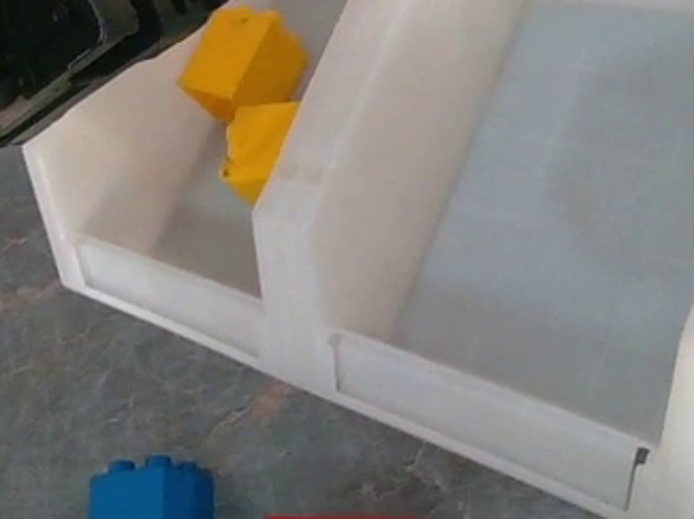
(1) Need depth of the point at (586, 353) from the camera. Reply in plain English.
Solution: From the viewpoint of this photo, the point at (586, 353) is 0.27 metres away.
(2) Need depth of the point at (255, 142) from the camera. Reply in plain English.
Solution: From the viewpoint of this photo, the point at (255, 142) is 0.31 metres away.
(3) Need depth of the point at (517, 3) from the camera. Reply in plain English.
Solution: From the viewpoint of this photo, the point at (517, 3) is 0.31 metres away.
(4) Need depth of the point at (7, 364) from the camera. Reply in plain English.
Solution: From the viewpoint of this photo, the point at (7, 364) is 0.37 metres away.
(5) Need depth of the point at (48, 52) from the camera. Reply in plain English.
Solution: From the viewpoint of this photo, the point at (48, 52) is 0.17 metres away.
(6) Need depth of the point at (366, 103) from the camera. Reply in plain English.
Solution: From the viewpoint of this photo, the point at (366, 103) is 0.24 metres away.
